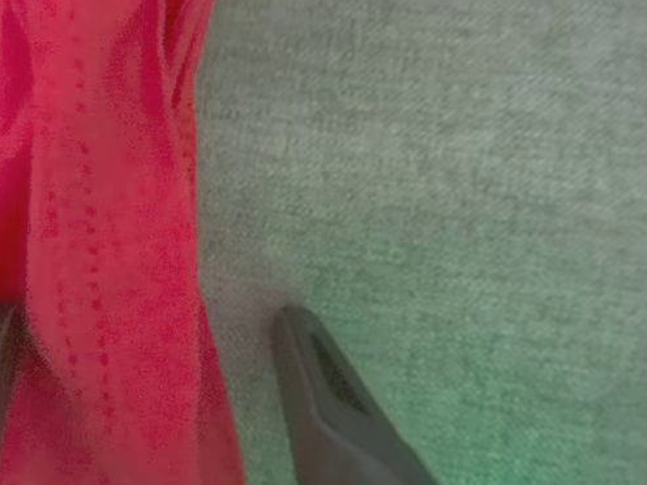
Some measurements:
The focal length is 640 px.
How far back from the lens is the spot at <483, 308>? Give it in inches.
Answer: The spot at <483, 308> sits about 4.1 inches away.
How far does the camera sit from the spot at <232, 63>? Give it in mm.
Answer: Around 99 millimetres.
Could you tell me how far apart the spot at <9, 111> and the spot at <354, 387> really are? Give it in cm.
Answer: My estimate is 6.2 centimetres.
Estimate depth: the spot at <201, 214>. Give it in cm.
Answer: That's 9.7 centimetres.
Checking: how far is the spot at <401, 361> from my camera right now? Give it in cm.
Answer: Around 10.3 centimetres.
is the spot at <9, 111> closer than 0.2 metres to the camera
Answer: yes
